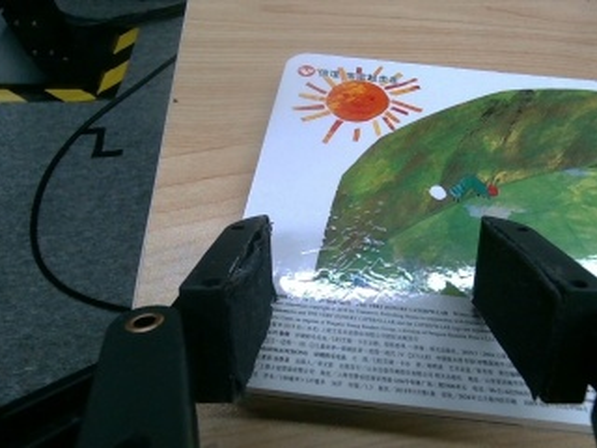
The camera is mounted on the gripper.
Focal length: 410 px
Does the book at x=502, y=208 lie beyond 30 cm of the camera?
no
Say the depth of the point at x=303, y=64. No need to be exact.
16 cm
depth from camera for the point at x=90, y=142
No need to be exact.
104 cm
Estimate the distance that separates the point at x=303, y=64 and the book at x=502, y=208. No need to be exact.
9 cm
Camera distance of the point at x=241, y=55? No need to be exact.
18 cm
